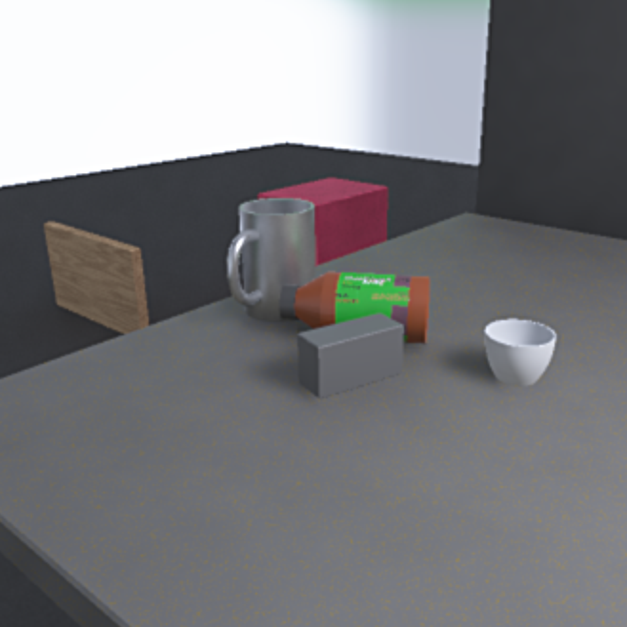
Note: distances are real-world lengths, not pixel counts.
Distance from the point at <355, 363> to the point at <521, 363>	120 millimeters
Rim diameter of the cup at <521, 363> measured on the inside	49 millimeters
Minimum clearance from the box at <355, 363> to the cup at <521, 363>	62 millimeters
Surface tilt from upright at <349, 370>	0 degrees
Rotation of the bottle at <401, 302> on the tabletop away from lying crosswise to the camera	12 degrees
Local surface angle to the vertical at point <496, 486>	90 degrees
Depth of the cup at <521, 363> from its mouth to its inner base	30 millimeters
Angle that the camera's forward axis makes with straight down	68 degrees
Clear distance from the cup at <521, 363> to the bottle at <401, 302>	52 millimeters
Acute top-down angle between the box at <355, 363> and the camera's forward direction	60 degrees
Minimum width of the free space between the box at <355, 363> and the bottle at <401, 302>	15 millimeters
